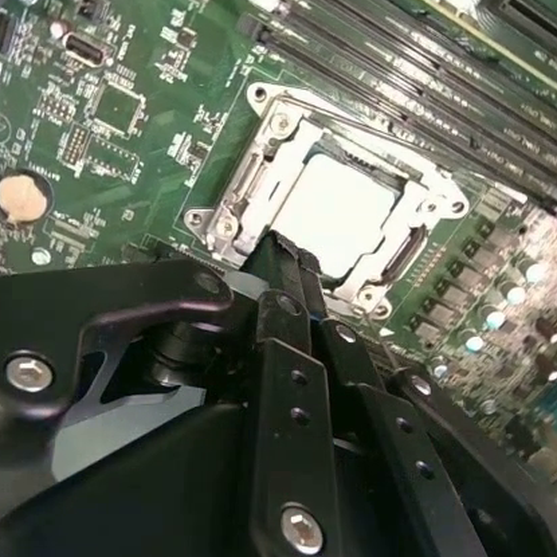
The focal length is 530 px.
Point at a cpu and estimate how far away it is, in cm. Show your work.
Location: (340, 207)
Edges: (291, 192), (377, 242)
Apparent size = sqrt((377 - 291)**2 + (242 - 192)**2) = 99 px
Actual size ~ 4.3 cm
Distance = focal length * actual size / apparent size = 530 * 4.3 / 99 = 23.0 cm
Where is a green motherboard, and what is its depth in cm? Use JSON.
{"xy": [108, 105], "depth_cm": 20.3}
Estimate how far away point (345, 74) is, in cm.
19.6
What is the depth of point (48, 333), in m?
0.080
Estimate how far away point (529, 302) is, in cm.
24.5
